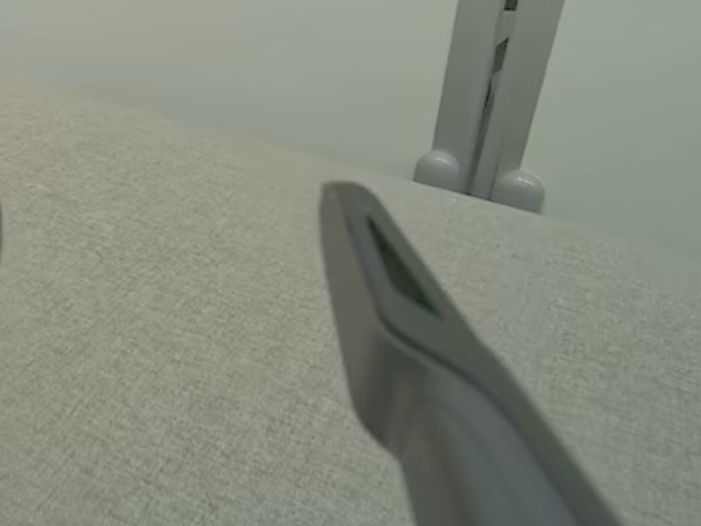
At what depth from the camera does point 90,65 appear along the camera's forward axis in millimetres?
834

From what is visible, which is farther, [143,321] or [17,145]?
[17,145]

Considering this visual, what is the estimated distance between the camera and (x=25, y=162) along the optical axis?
40.6cm

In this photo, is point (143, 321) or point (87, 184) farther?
point (87, 184)

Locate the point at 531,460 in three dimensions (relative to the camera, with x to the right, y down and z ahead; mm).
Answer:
(14, 16, 77)

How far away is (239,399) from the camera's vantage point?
0.956ft

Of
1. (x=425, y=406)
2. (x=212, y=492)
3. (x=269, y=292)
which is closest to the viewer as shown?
(x=425, y=406)

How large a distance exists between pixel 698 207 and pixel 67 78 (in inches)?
24.11

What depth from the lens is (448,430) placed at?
0.08 m

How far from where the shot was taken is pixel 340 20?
28.79 inches

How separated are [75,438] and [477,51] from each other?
550 millimetres

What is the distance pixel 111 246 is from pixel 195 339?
0.07 metres

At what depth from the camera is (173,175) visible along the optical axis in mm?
417

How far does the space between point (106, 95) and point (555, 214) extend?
0.46 m

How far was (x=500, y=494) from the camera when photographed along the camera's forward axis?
0.07m

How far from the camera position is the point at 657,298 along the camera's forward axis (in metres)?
0.40

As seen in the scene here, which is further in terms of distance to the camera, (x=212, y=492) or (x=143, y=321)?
(x=143, y=321)

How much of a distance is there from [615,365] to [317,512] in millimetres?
140

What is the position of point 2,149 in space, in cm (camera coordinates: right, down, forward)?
(-19.0, -6.0, 41.6)

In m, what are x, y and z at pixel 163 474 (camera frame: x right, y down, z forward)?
(-0.059, 0.068, 0.260)

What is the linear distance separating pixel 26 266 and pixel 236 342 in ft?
0.33

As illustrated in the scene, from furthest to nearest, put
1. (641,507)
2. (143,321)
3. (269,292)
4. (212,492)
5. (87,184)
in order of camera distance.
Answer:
1. (87,184)
2. (269,292)
3. (143,321)
4. (641,507)
5. (212,492)

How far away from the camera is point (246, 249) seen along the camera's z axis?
14.52 inches
